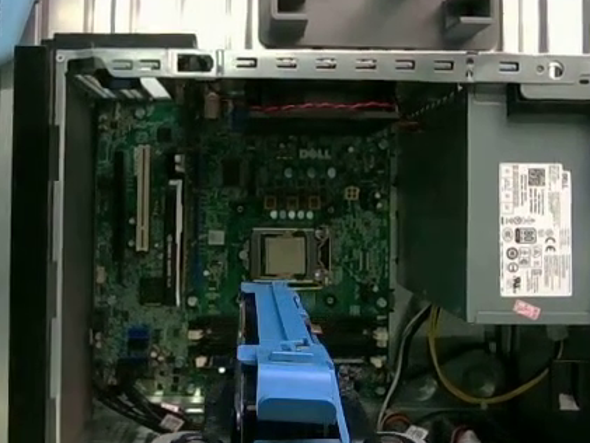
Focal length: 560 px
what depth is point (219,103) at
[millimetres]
428 mm
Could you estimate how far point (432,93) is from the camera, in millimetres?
376 mm
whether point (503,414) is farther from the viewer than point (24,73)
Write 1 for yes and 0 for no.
1
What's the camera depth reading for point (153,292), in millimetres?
450 mm
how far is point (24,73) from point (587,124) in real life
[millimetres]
323 mm
